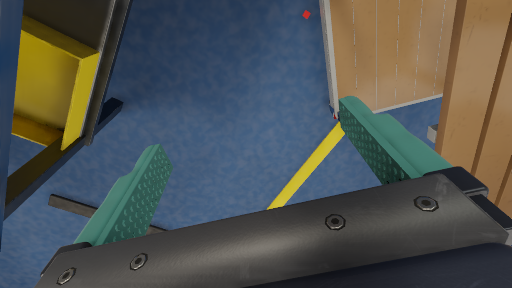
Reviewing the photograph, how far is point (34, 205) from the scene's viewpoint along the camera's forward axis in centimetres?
157.4

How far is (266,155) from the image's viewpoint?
1453 millimetres

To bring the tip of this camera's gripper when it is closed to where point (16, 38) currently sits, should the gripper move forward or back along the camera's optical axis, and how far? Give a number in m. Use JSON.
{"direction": "forward", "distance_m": 0.193}

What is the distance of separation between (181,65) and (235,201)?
92.3 cm

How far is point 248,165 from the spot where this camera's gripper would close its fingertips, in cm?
134.0

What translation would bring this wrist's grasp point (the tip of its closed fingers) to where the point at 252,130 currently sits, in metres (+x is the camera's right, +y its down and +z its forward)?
(-0.016, -0.070, 1.208)

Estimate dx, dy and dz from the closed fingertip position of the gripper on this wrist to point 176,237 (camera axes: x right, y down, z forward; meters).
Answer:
(-0.018, 0.031, -0.087)

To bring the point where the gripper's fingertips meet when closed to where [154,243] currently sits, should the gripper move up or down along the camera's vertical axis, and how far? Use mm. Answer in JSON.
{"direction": "down", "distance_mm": 33}

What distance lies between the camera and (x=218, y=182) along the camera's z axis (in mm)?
1543

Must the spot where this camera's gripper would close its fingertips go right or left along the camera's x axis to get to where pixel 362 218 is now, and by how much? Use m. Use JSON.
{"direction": "right", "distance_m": 0.028}

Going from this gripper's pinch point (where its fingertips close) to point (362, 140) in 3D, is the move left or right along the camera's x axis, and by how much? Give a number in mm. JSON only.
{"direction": "right", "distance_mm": 55}

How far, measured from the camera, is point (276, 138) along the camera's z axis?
1395mm

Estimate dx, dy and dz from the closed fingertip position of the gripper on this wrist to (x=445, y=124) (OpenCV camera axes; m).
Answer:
(0.334, -0.028, 0.271)

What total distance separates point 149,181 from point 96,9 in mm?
823

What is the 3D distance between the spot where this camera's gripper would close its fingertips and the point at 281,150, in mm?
1296

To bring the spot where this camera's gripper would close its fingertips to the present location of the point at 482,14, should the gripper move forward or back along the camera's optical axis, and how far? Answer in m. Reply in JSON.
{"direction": "forward", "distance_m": 0.181}

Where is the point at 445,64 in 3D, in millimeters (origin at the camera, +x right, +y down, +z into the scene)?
(820, -344, 1053)

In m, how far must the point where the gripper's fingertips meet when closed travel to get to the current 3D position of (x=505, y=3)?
0.42

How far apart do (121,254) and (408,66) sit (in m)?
1.26

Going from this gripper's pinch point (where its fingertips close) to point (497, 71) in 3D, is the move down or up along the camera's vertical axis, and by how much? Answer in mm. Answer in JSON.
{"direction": "up", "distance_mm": 110}
